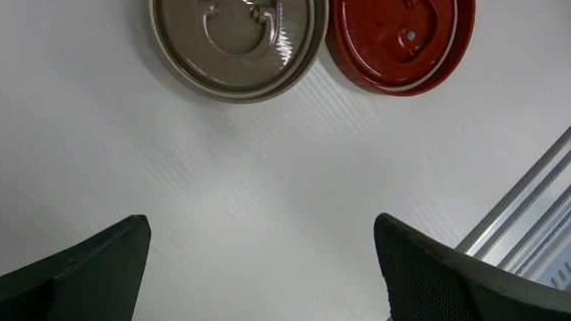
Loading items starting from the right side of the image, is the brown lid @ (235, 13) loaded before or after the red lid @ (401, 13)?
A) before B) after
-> B
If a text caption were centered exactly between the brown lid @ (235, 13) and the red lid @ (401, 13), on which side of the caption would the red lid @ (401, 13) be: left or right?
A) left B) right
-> B
